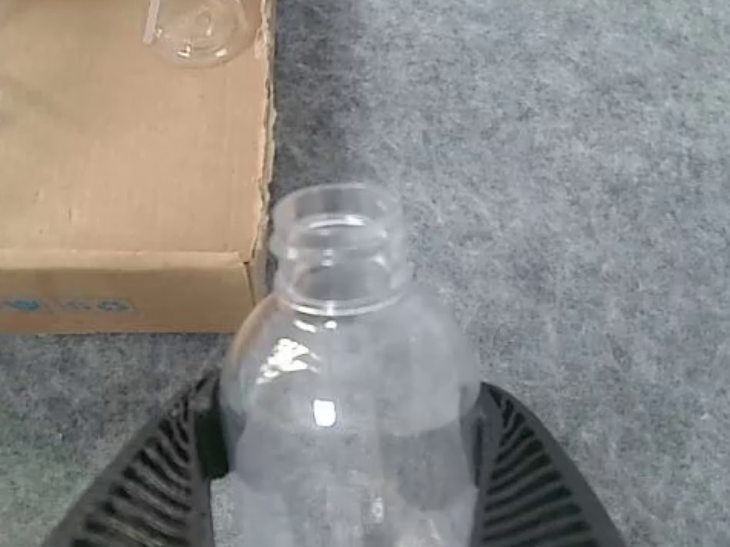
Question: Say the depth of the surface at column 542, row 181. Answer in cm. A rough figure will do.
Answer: 25 cm

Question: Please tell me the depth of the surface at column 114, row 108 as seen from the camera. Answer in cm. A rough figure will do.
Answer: 25 cm

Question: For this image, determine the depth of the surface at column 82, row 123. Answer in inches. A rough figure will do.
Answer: 10 in

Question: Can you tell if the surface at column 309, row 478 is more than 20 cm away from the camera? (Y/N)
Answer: N

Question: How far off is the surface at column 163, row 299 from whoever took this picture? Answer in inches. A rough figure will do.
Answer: 7 in

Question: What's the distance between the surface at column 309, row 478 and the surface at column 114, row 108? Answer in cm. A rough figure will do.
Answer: 18 cm

